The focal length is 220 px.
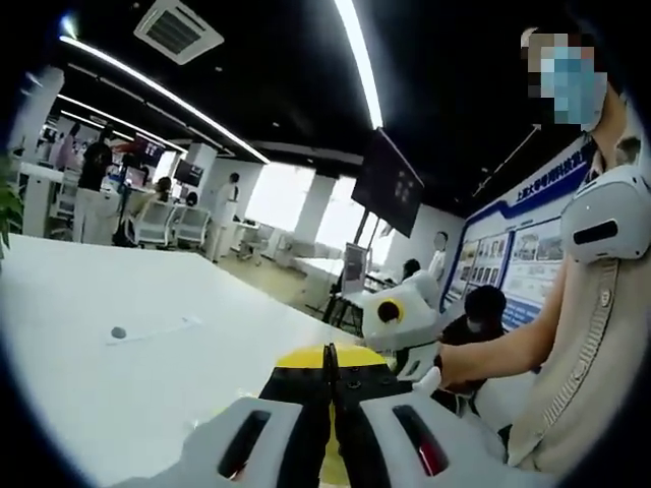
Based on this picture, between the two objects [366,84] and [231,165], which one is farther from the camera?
[231,165]

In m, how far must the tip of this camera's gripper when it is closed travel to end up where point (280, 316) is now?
0.699

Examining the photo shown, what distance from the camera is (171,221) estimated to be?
2.392 m

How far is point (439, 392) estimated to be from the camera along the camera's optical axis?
0.719 meters

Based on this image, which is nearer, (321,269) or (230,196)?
(321,269)

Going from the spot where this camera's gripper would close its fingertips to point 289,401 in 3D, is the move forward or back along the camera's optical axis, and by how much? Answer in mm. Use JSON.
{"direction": "back", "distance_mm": 69}

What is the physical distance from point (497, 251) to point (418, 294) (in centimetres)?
289.6

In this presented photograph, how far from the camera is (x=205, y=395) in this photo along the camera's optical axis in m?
0.266

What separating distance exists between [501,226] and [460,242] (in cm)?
192.6

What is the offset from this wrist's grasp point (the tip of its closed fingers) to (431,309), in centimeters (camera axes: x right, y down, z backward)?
(10.5, 1.5, -6.7)

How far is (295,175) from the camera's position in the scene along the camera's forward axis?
212.79 inches

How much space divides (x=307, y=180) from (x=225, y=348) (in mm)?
5225

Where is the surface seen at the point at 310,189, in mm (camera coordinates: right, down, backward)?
(-473, -1371, -5305)

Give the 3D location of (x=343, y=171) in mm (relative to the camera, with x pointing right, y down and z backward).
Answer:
(338, -1784, -5079)

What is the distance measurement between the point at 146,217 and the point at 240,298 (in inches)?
80.14

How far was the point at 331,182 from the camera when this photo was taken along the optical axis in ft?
17.202

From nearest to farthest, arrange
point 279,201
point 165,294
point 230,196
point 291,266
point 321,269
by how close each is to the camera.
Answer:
point 165,294, point 321,269, point 230,196, point 291,266, point 279,201

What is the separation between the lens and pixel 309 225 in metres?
5.171

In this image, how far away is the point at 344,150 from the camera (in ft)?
13.461

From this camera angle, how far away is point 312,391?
62mm

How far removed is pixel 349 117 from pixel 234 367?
3.397 m

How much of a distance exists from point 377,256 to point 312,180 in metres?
2.511

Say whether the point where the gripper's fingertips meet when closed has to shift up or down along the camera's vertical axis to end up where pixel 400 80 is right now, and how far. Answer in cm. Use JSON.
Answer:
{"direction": "up", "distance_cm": 177.1}

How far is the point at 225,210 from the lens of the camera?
3.247 m

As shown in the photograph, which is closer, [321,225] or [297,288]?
[297,288]

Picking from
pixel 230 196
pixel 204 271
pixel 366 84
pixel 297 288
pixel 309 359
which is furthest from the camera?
pixel 297 288

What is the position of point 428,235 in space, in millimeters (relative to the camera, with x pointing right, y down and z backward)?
(2211, -192, -4444)
